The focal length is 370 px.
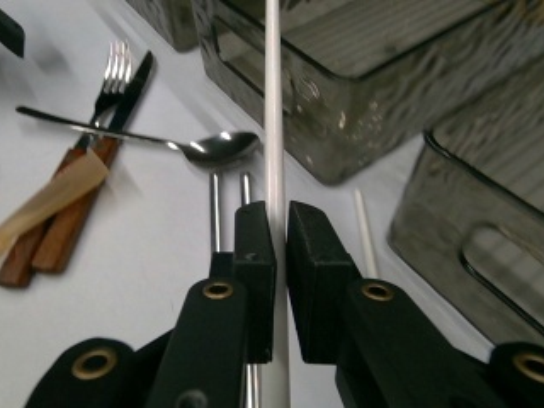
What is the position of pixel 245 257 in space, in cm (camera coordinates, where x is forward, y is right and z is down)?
(7.4, -0.5, 1.1)

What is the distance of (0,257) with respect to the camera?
200mm

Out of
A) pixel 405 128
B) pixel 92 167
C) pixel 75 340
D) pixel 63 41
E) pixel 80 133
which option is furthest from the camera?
pixel 63 41

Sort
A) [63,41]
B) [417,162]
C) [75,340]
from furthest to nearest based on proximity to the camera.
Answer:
[63,41] > [75,340] > [417,162]

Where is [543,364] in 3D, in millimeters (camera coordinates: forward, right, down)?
(57, 39, 24)

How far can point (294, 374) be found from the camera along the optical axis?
164 mm

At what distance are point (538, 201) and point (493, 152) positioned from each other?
0.036 m

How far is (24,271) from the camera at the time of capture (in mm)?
186

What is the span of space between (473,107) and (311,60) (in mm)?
69

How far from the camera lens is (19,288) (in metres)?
0.189

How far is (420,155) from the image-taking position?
0.148m

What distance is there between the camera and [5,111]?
0.277m

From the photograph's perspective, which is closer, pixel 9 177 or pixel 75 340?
pixel 75 340

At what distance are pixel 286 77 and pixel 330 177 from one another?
0.062 meters

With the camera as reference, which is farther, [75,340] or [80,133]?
[80,133]

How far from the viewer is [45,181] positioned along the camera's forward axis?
0.233 metres

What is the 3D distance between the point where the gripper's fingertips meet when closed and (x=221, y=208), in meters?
0.108

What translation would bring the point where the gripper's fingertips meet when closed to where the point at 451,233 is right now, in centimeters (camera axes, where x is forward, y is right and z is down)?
(4.3, 7.3, 0.6)

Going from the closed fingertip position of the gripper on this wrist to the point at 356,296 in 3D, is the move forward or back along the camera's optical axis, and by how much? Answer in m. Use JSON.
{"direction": "back", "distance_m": 0.045}

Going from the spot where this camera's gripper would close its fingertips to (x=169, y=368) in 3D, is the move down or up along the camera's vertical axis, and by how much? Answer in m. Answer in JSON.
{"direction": "down", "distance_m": 0.016}

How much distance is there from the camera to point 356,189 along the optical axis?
0.221 meters

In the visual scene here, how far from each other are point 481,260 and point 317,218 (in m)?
0.140

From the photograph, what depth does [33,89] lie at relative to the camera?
291 millimetres

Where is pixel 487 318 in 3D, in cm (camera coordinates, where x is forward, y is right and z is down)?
(16.6, 9.1, 4.9)

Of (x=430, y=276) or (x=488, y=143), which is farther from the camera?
(x=488, y=143)

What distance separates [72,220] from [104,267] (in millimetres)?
35

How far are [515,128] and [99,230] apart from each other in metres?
0.252
